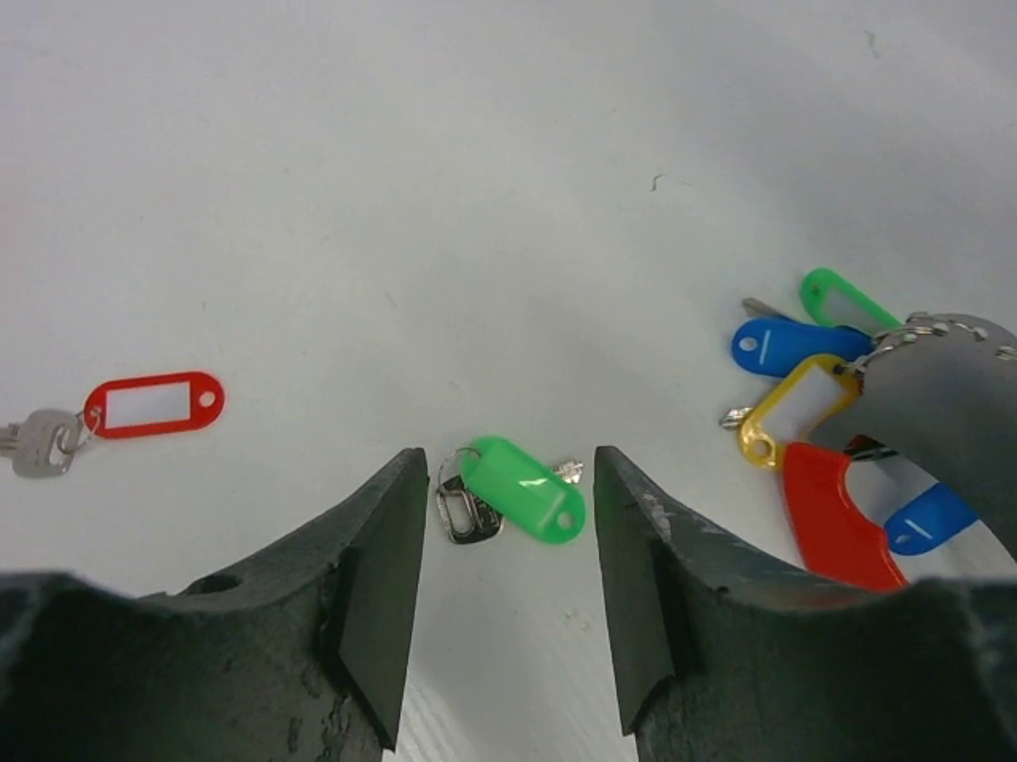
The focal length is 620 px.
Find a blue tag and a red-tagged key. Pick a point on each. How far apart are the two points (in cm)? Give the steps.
Blue tag: at (938, 515), depth ~ 19.9 cm
Red-tagged key: at (170, 404), depth ~ 22.6 cm
Difference in the image plane ~ 26.6 cm
Depth difference = 22.6 - 19.9 = 2.7 cm
Distance = sqrt(difference in the image plane**2 + depth difference**2) = sqrt(26.6**2 + 2.7**2) = 26.7 cm
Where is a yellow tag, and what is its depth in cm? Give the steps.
Pixel: (814, 392)
Edges: (745, 455), (836, 373)
Apparent size = sqrt((836 - 745)**2 + (455 - 373)**2) = 122 px
Actual size ~ 4.3 cm
Depth = focal length * actual size / apparent size = 620 * 4.3 / 122 = 21.9 cm
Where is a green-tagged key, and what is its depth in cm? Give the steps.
Pixel: (510, 480)
Edges: (464, 449), (580, 529)
Apparent size = sqrt((580 - 464)**2 + (529 - 449)**2) = 141 px
Actual size ~ 4.9 cm
Depth = focal length * actual size / apparent size = 620 * 4.9 / 141 = 21.5 cm
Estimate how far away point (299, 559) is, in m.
0.082
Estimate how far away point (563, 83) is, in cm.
28.1
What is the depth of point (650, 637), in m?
0.087
